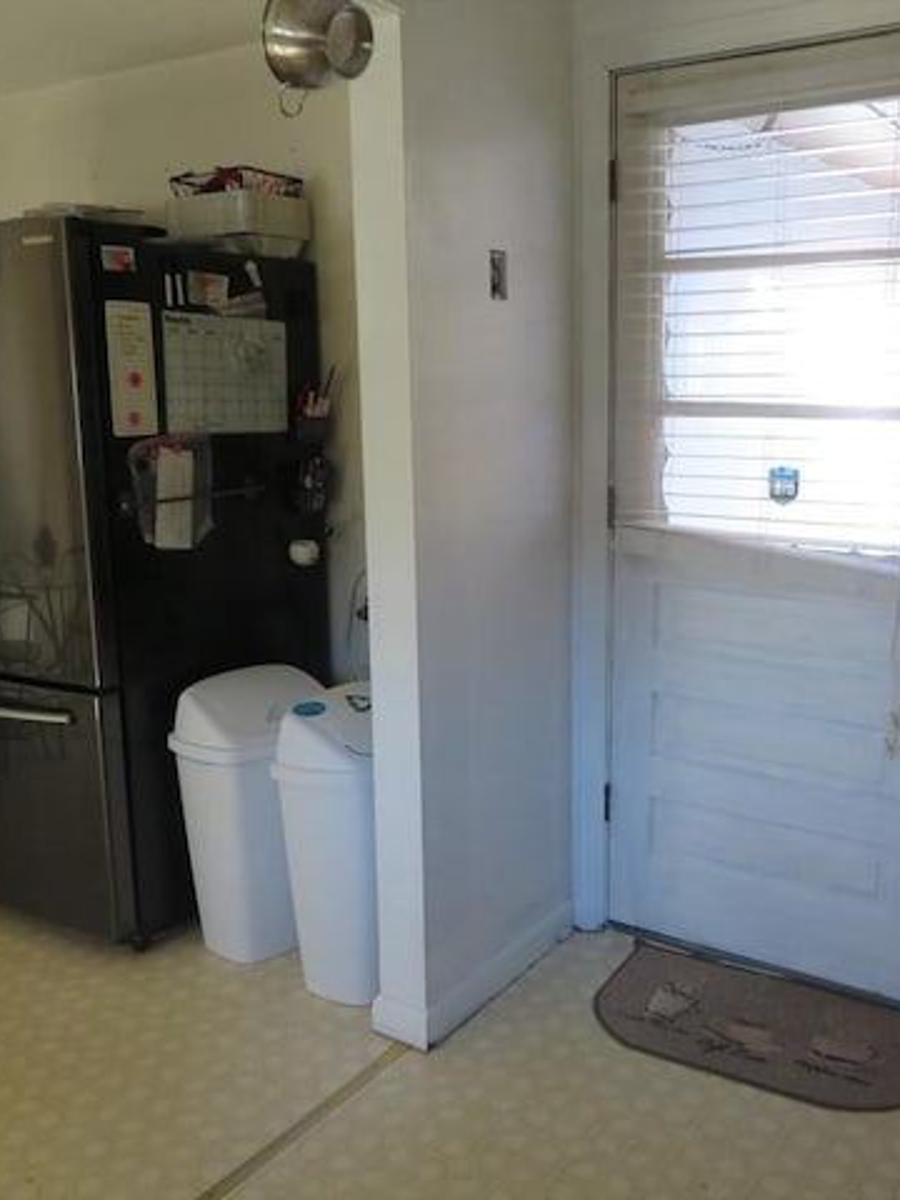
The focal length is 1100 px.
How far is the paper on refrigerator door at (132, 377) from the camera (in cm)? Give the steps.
Edges: (126, 300), (137, 438)
Physical size ≈ 31.3 cm
Apparent size = √((137 - 126)² + (438 - 300)²) = 138 px
Distance from the camera = focal length · physical size / apparent size = 1100 · 31.3 / 138 = 249.5 cm
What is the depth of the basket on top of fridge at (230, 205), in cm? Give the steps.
Edges: (170, 194), (311, 220)
Physical size ≈ 36.5 cm
Apparent size = √((311 - 170)² + (220 - 194)²) = 143 px
Distance from the camera = focal length · physical size / apparent size = 1100 · 36.5 / 143 = 280.8 cm
